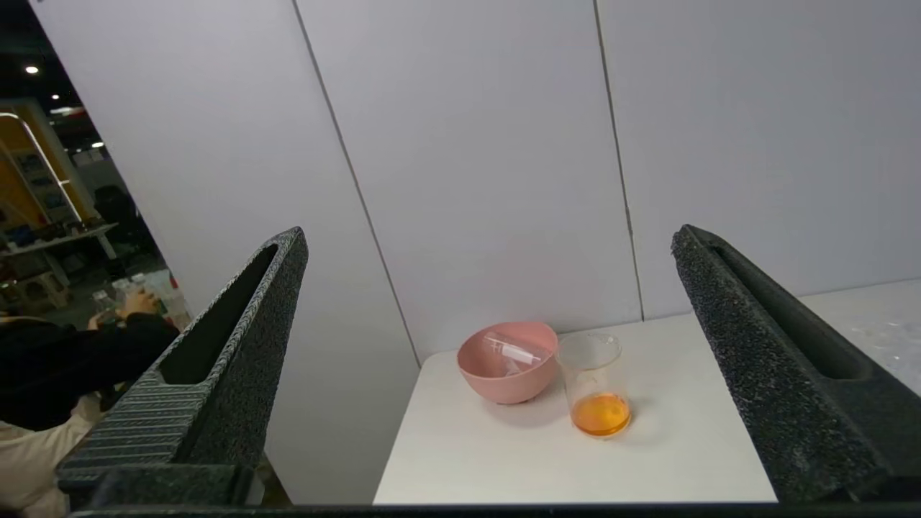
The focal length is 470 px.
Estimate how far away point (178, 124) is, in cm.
73.0
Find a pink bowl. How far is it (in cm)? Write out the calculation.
Position in the image: (513, 389)
Opposite edges: (458, 365), (555, 361)
Size in the image = √((555 - 458)² + (365 - 361)²) = 97 px
Actual size ≈ 13.8 cm
Distance from the camera = focal length · actual size / size in the image = 470 · 13.8 / 97 = 66.9 cm
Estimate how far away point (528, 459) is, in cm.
56.0
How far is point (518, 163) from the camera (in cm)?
69.7
